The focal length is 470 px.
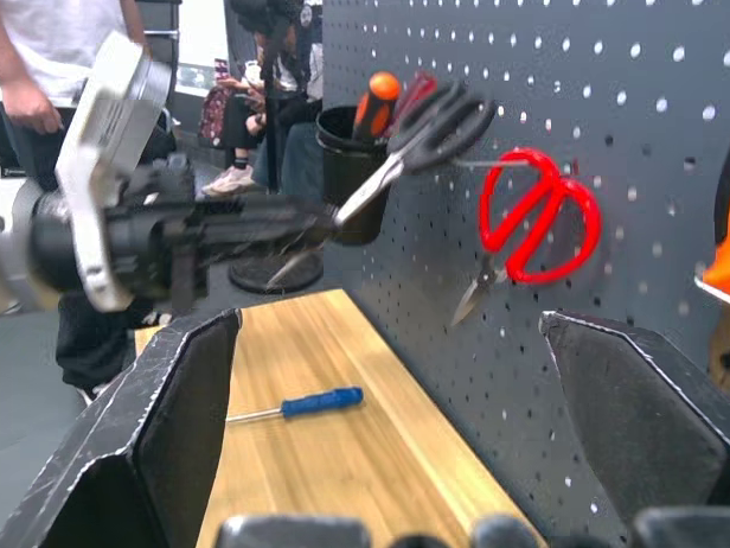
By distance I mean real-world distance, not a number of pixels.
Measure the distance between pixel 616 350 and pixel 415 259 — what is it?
0.434 metres

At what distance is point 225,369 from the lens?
0.304ft

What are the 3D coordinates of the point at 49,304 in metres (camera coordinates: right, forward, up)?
(-0.182, 0.265, -0.017)

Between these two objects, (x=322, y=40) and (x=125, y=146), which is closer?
(x=125, y=146)

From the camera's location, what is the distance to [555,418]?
1.199 feet

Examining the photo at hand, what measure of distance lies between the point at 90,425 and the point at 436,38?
0.431 meters

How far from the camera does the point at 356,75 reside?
57.0cm

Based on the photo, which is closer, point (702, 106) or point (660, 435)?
point (660, 435)

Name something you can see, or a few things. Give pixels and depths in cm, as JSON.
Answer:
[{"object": "black scissors", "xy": [427, 134], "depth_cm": 25.6}, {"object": "blue-handled screwdriver", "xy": [295, 406], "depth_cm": 48.0}]

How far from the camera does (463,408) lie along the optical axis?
1.563 ft

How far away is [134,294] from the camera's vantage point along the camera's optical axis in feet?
0.824

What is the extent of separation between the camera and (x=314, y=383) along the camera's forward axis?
531 millimetres

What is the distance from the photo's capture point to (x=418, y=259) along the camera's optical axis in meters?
0.509

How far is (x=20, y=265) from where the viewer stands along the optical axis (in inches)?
9.66

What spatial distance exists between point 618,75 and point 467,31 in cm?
14.6

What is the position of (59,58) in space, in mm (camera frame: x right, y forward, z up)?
(-672, 1008, 474)

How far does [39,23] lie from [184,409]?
1.247 metres

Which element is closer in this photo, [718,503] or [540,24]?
[718,503]
